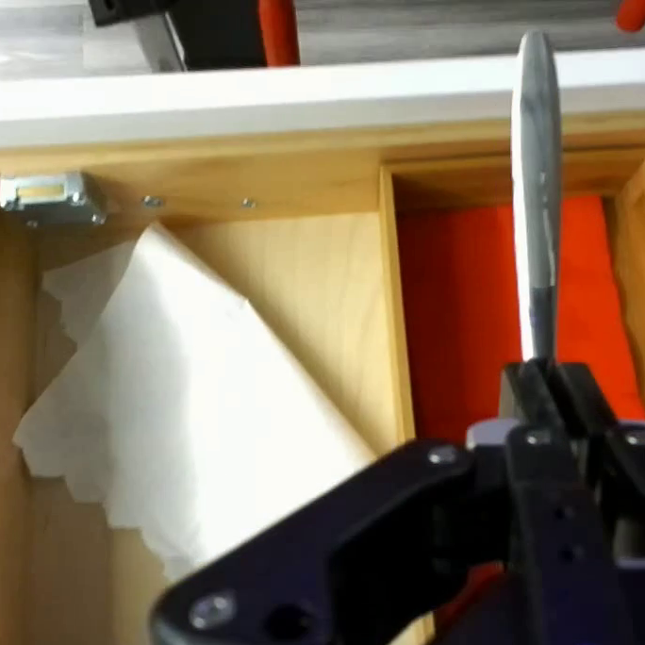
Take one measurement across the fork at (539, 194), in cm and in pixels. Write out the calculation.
Real span: about 1.1 cm
Edge pixels: (513, 196), (561, 194)
Apparent span = sqrt((561 - 513)^2 + (196 - 194)^2) = 48 px
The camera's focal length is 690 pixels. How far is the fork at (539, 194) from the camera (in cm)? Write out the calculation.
Depth = focal length * real span / apparent span = 690 * 1.1 / 48 = 15.8 cm
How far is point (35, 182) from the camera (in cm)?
34.3
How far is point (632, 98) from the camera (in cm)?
36.0
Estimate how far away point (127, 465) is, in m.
0.381
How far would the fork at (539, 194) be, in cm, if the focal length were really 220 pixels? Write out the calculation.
Depth = focal length * real span / apparent span = 220 * 1.1 / 48 = 5.0 cm
